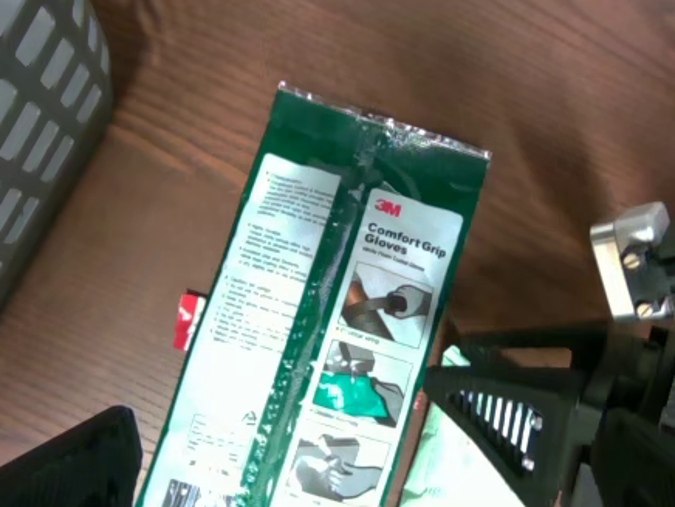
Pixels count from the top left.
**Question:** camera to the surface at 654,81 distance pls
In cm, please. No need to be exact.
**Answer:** About 36 cm.

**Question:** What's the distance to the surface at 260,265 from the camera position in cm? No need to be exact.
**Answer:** Approximately 30 cm.

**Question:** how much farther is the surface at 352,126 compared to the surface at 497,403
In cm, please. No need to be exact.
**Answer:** 9 cm behind.

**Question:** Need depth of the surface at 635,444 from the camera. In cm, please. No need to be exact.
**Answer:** 8 cm from the camera.

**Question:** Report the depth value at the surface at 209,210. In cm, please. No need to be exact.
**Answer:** I'd say 32 cm.

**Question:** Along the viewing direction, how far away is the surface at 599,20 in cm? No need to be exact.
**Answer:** Roughly 36 cm.

